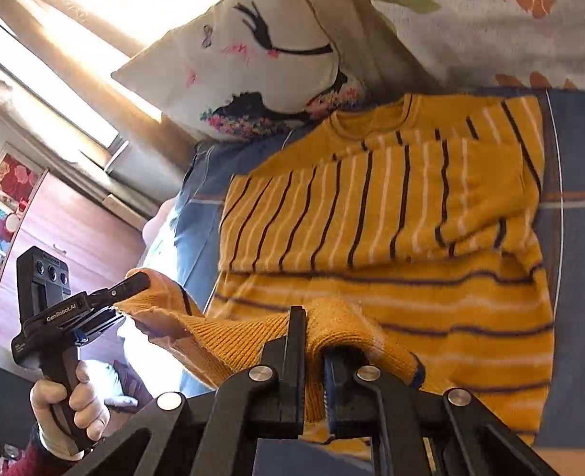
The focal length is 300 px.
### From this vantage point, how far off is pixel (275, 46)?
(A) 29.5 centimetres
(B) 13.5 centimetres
A

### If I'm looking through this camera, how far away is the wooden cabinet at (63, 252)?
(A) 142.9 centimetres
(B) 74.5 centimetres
A

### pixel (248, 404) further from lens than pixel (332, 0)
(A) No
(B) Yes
A

